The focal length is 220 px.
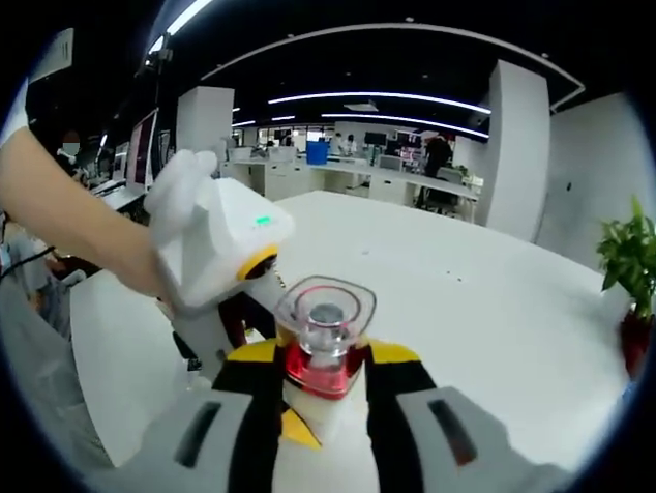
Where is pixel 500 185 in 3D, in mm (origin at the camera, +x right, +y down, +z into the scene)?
(1903, -662, 1768)

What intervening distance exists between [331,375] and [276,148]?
10.546 feet

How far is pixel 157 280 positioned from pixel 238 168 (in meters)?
3.770

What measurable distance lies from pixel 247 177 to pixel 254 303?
3.841m

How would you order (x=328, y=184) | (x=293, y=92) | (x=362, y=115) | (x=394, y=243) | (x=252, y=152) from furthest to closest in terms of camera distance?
(x=362, y=115) > (x=293, y=92) > (x=252, y=152) > (x=328, y=184) > (x=394, y=243)

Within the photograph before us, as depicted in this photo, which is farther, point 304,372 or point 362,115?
point 362,115

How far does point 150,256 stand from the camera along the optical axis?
0.359 feet

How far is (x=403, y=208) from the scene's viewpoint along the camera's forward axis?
0.928m

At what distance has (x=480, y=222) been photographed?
2.165 metres

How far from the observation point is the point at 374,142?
4.852 meters

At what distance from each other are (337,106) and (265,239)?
5834mm

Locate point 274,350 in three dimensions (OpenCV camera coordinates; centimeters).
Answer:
(-2.5, 4.8, 9.1)

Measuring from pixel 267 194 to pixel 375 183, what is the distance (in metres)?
1.547

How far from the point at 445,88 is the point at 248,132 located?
475.4cm

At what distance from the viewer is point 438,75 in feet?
8.121

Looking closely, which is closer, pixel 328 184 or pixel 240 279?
pixel 240 279

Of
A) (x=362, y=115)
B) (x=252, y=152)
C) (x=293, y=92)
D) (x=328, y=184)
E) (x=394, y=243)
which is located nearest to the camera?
(x=394, y=243)

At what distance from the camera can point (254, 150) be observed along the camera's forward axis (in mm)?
3474

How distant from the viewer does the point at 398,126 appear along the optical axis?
186.46 inches

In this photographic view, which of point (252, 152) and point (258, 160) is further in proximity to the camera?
point (252, 152)

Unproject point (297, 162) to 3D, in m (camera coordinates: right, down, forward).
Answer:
(-0.429, -1.191, 2.886)

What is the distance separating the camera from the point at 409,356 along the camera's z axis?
0.083 meters

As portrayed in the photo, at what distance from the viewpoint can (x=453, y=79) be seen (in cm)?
242.3
